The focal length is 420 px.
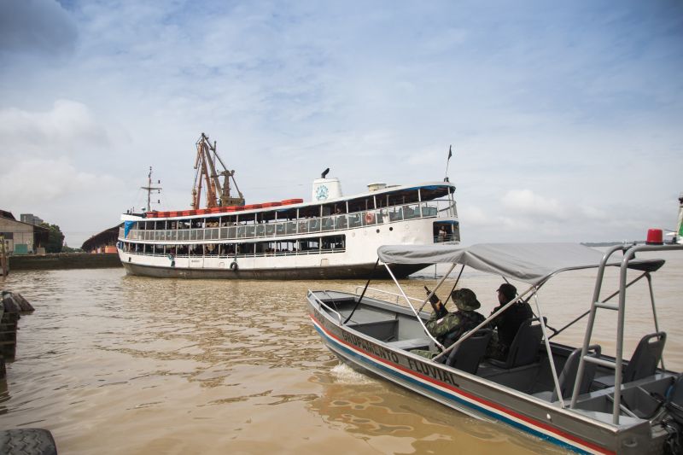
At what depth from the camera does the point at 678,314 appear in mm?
12719

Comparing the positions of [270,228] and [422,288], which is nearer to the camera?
[422,288]

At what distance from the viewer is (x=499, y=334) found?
6125 millimetres

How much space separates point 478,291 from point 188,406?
1657 centimetres

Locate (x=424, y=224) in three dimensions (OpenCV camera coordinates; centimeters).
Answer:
(463, -19, 2328)

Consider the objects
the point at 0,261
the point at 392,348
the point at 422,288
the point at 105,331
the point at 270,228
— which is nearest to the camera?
the point at 392,348

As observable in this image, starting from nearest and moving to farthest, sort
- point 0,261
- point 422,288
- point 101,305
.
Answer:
point 101,305
point 422,288
point 0,261

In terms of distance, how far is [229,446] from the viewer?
4859 millimetres

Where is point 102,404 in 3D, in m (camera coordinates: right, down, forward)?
(-3.55, 2.62, 6.21)

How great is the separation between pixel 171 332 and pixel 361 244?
14.9 m

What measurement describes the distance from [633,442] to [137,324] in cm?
1223

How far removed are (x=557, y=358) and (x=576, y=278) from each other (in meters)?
24.5

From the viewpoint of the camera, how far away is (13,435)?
383 cm

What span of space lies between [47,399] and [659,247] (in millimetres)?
8373

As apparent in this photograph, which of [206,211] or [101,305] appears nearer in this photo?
[101,305]

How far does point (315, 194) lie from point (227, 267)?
27.0 feet

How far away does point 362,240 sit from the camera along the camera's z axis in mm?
24688

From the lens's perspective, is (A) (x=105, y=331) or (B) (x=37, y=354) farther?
(A) (x=105, y=331)

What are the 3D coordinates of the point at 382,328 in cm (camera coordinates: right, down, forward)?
(82, 204, 848)

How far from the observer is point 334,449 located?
4762mm

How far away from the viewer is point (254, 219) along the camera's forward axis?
30078 mm

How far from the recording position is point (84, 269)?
49.9 m

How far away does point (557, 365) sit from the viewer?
599 cm
